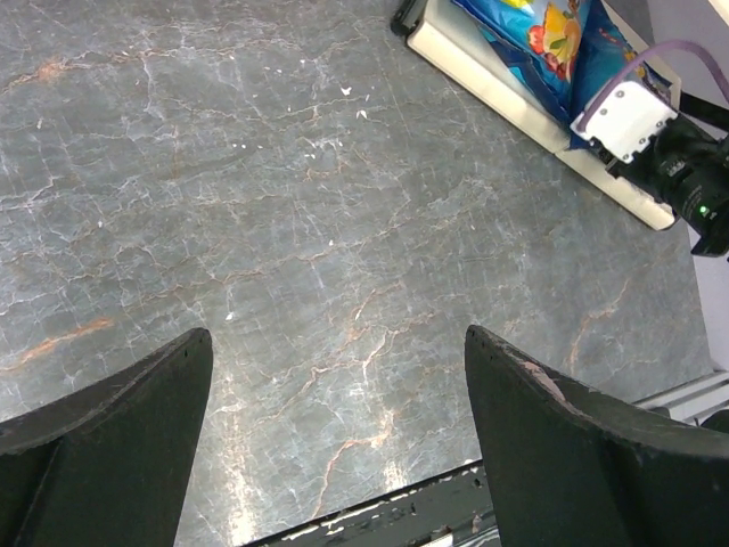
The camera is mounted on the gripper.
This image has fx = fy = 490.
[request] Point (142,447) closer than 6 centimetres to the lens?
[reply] no
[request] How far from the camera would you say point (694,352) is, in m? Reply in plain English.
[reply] The distance between the lens and point (694,352) is 0.729 metres.
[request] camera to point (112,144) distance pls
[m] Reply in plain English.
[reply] Relative to the camera, point (112,144) sits at a depth of 0.323 metres.
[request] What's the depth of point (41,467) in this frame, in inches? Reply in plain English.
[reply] Seen from the camera, point (41,467) lies at a depth of 2.5 inches.
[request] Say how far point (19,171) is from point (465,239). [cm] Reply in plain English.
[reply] As the crow flies, point (19,171) to point (465,239) is 37.5 centimetres.
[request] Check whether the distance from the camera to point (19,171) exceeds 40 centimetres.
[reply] no
